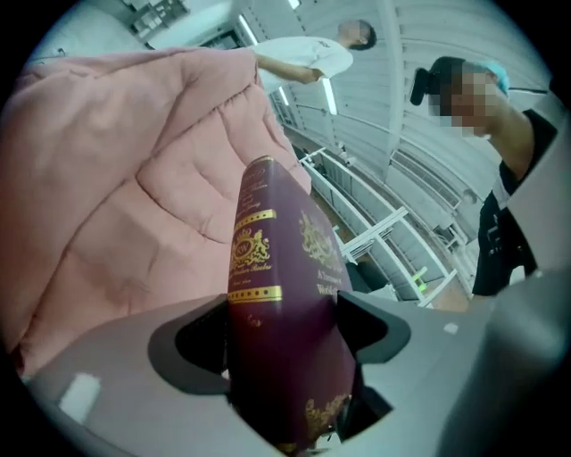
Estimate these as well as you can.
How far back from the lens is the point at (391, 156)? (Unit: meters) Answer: 1.881 m
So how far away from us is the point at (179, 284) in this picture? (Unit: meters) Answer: 0.264 m
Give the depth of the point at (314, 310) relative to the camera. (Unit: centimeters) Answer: 9.4 cm
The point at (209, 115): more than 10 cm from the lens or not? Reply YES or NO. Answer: YES
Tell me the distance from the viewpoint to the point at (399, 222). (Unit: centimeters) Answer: 149.1 cm
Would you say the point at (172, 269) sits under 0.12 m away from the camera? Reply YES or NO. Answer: NO
